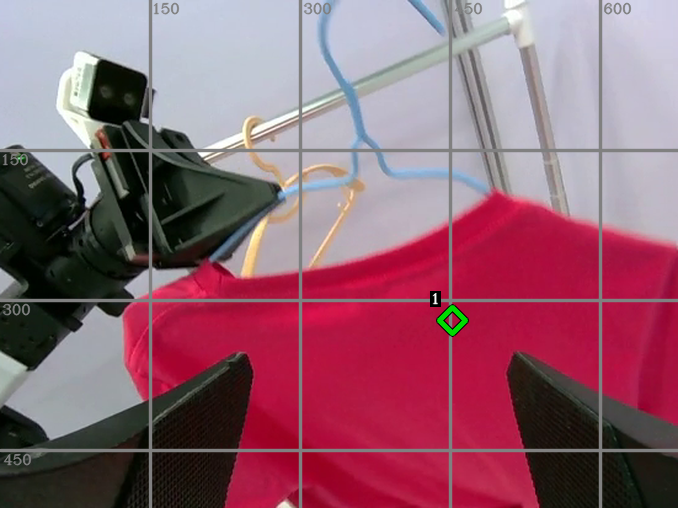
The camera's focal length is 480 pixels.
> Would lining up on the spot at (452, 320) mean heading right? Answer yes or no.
Yes
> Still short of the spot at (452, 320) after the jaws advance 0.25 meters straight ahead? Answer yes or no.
No
